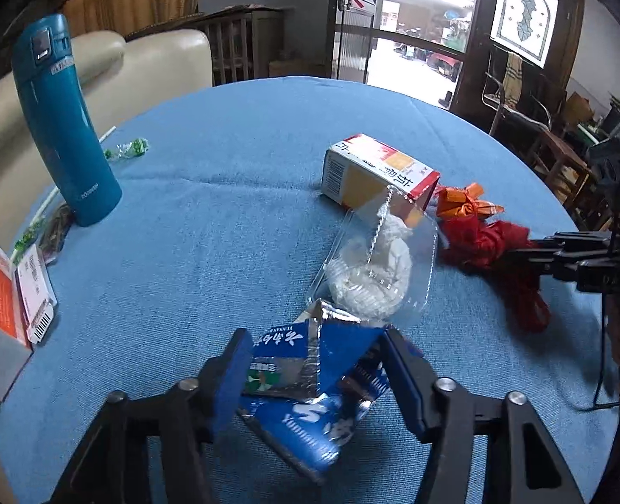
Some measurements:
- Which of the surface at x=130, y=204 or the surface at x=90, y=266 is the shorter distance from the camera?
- the surface at x=90, y=266
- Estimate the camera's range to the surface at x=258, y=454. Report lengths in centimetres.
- 10.3 cm
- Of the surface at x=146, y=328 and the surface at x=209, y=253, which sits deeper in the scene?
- the surface at x=209, y=253
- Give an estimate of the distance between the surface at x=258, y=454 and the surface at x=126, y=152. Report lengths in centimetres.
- 38.6 cm
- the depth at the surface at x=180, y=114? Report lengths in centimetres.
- 37.0 cm
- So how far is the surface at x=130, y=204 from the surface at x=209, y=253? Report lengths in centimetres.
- 12.8 cm
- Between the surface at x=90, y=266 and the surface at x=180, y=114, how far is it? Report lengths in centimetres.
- 32.4 cm
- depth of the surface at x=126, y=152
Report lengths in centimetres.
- 28.4 cm
